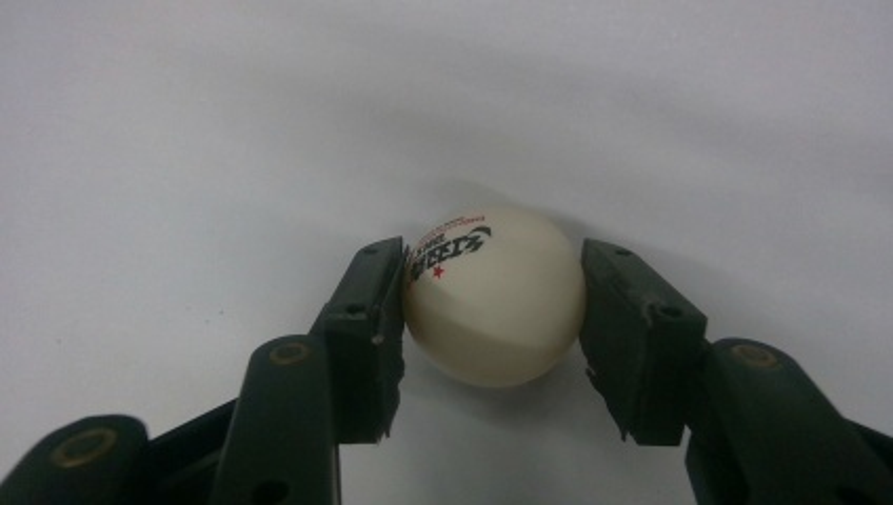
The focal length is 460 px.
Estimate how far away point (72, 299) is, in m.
0.130
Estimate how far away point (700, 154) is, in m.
0.132
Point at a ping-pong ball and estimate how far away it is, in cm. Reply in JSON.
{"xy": [493, 285], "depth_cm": 7.5}
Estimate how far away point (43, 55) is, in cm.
14.5
